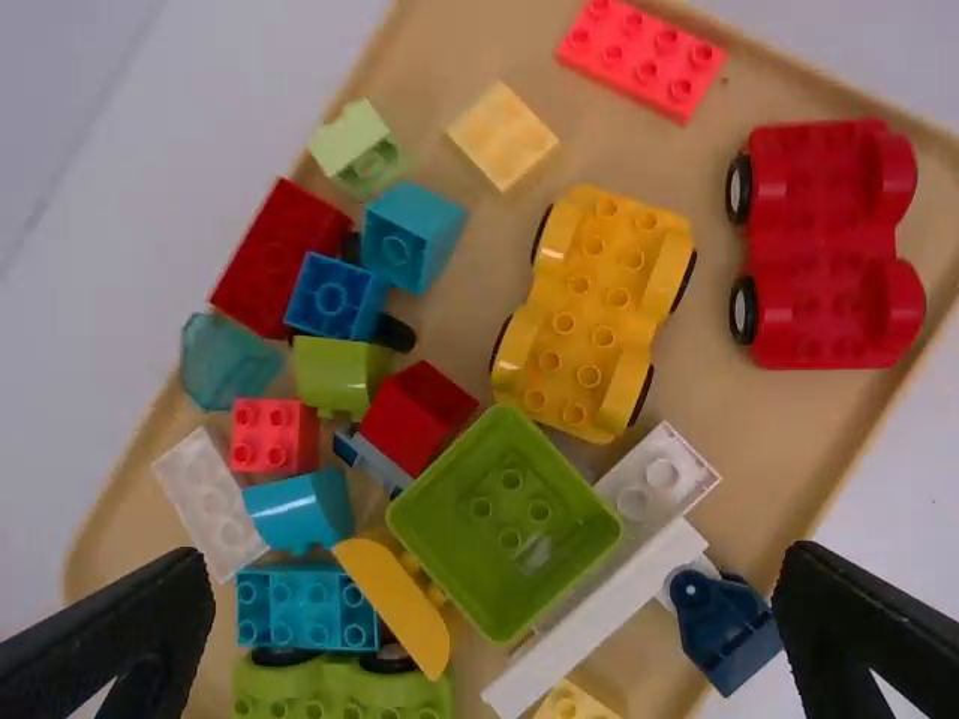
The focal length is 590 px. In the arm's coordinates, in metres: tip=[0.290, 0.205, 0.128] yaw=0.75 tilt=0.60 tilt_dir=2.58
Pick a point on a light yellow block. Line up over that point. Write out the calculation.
Light yellow block: at (502, 135)
Where the gripper would land: (554, 496)
Gap right in the image ≈ -0.019 m
Gap up in the image ≈ 0.146 m
Image right, in the arm's axes = (cos(yaw), sin(yaw)) = (cos(0.75), sin(0.75)) = (0.732, 0.682)
Image up, in the arm's axes = (-sin(yaw), cos(yaw)) = (-0.682, 0.732)
Move = gap right × image right + gap up × image up = -0.019 × (0.732, 0.682) + 0.146 × (-0.682, 0.732) = (-0.113, 0.094) m
Goal = tip + move = (0.290, 0.205) + (-0.113, 0.094) = (0.177, 0.299) m
Distance to move = √((-0.113)² + 0.094²) = 0.147 m
Lined up before moving (within 0.02 m)? 0.147 ≥ 0.02, so no
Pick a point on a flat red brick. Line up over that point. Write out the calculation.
Flat red brick: at (642, 59)
Where the gripper would land: (554, 496)
Gap right in the image ≈ 0.040 m
Gap up in the image ≈ 0.179 m
Image right, in the arm's axes = (cos(yaw), sin(yaw)) = (cos(0.75), sin(0.75)) = (0.732, 0.682)
Image up, in the arm's axes = (-sin(yaw), cos(yaw)) = (-0.682, 0.732)
Move = gap right × image right + gap up × image up = 0.040 × (0.732, 0.682) + 0.179 × (-0.682, 0.732) = (-0.093, 0.158) m
Goal = tip + move = (0.290, 0.205) + (-0.093, 0.158) = (0.197, 0.363) m
Distance to move = √((-0.093)² + 0.158²) = 0.183 m
Lined up before moving (within 0.02 m)? 0.183 ≥ 0.02, so no
